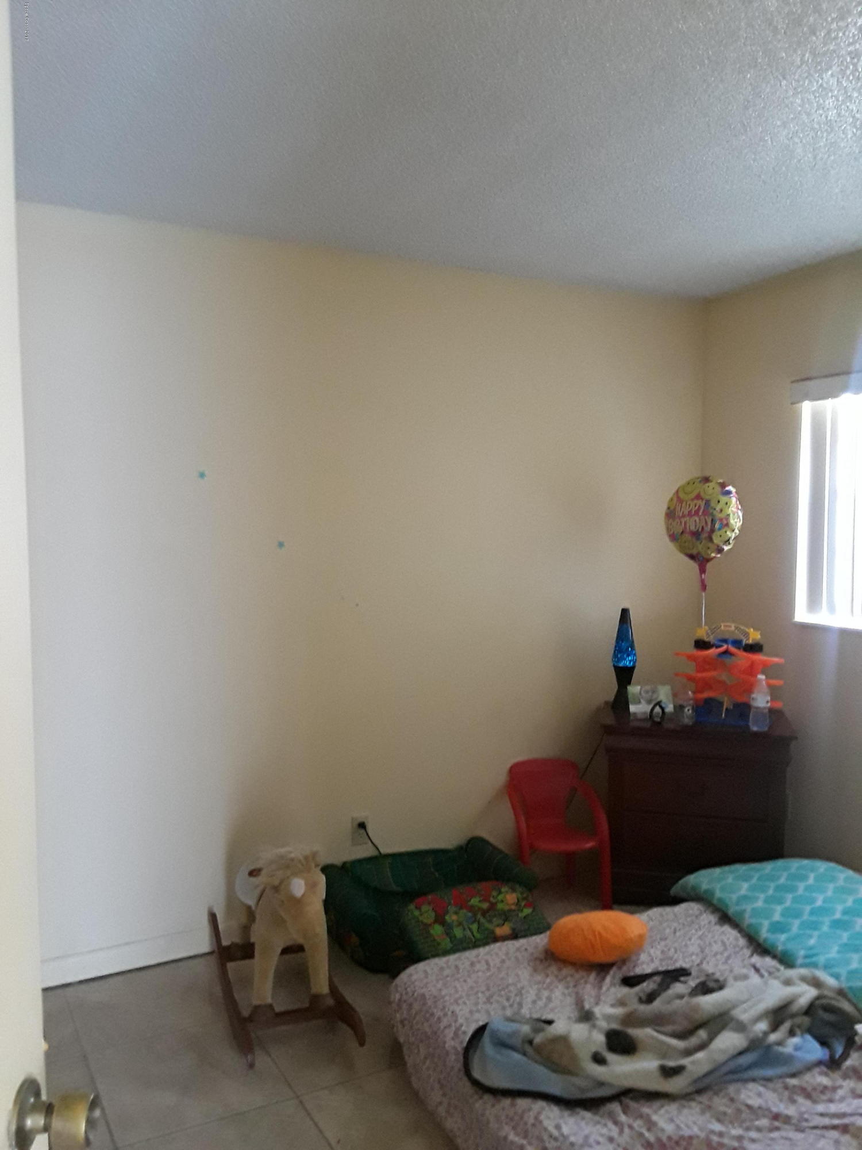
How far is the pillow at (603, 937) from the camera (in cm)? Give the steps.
Edges: (547, 937), (647, 937)
Actual size ≈ 29.3 cm
Size in pixels = 647 − 547 = 100 px
Focal length ≈ 930 px
Distance = focal length × actual size / size in pixels = 930 × 29.3 / 100 = 272.5 cm
